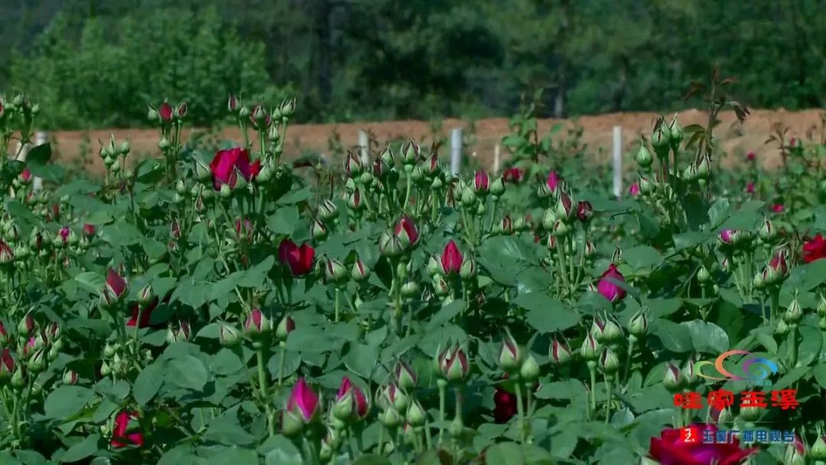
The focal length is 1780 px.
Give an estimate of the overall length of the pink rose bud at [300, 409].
0.04m
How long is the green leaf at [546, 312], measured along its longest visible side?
0.06m
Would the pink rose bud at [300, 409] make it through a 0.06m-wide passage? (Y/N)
Y
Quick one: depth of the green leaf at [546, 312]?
1.68m
